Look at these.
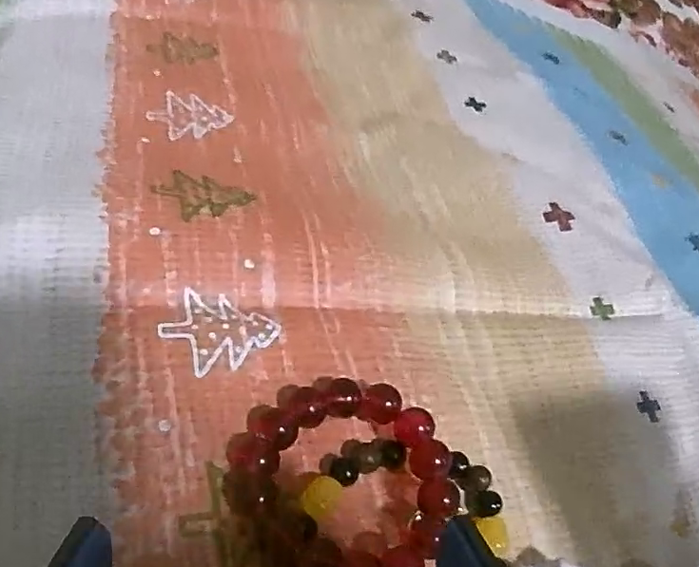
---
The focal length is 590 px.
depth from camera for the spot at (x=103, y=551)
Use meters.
Roughly 0.095 metres
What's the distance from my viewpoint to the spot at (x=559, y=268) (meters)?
Roughly 0.288 metres
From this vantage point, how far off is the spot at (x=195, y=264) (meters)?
Roughly 0.213 metres
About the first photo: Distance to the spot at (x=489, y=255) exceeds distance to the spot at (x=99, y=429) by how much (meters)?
Roughly 0.113 metres
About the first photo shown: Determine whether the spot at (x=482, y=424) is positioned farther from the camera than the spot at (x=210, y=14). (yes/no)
No
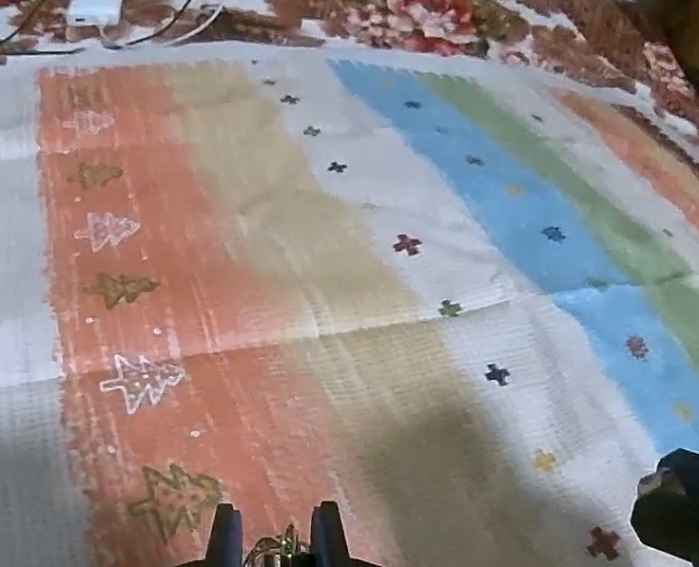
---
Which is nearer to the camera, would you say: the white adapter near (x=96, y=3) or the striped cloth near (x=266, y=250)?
The striped cloth
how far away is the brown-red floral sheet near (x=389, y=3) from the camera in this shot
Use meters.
Roughly 0.833 metres
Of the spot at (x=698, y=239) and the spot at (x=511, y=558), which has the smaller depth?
The spot at (x=511, y=558)
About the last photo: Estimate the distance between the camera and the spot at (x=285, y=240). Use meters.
Roughly 0.385 metres
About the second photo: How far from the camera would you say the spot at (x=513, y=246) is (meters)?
Roughly 0.438 metres
